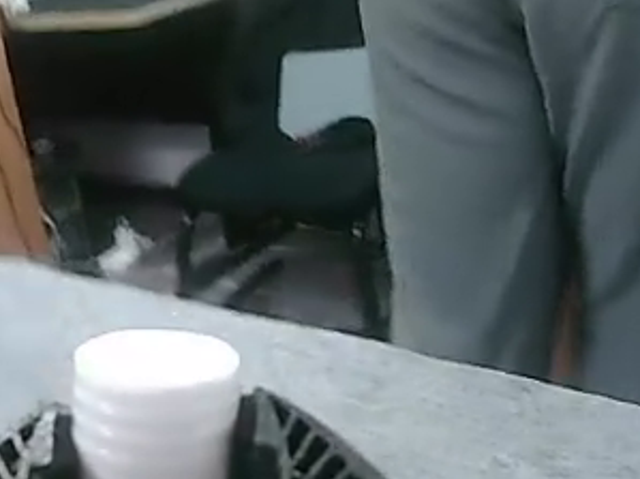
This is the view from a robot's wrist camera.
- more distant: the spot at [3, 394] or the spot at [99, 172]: the spot at [99, 172]
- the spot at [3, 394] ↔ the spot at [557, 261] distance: 0.494 meters
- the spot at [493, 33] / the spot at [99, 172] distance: 1.802 meters
